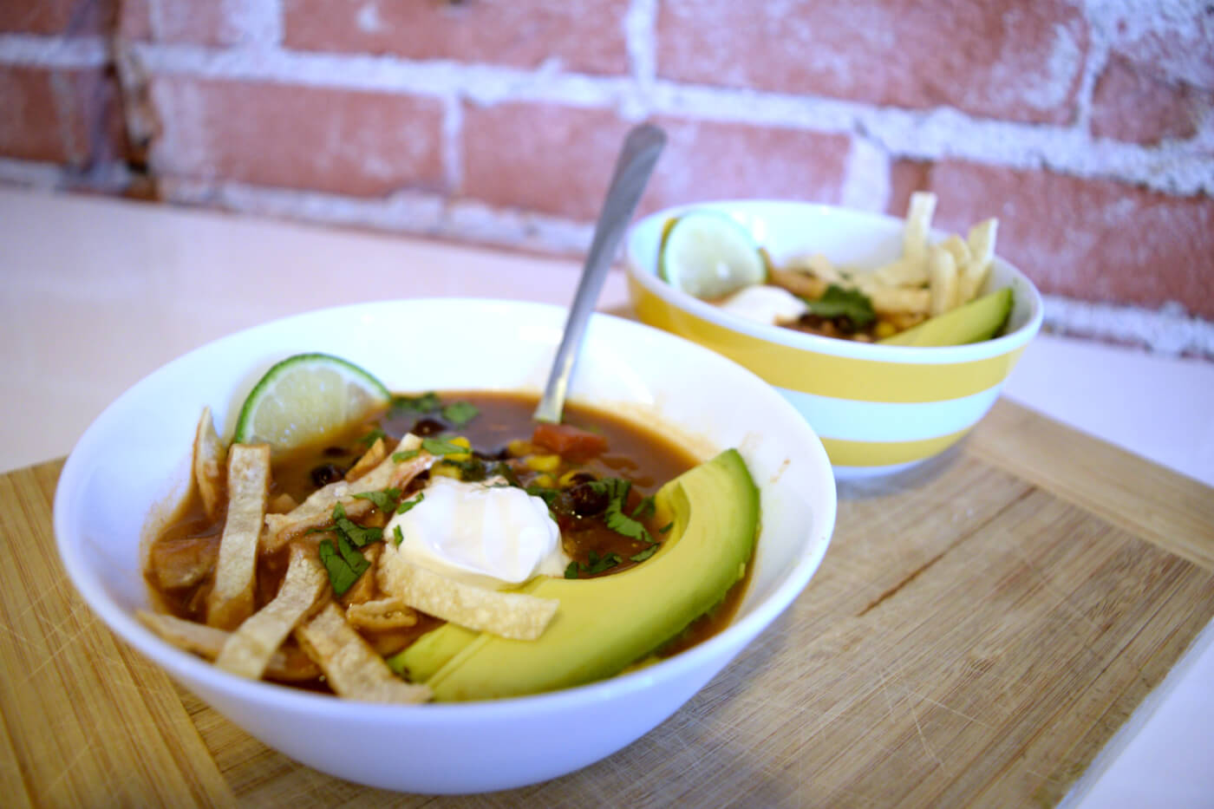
Operator: What depth does the camera see the metal spoon at <603, 257> at?
Robot: 395 mm
Operator: Checking: how far is the avocado slice at <610, 603> from my camera right now?
Robot: 268 mm
Operator: Can u tell how long the yellow striped bowl at <841, 372> is
Robot: 118 mm
Operator: What distance separates the yellow striped bowl at <841, 372> from the camera?
Robot: 349 mm
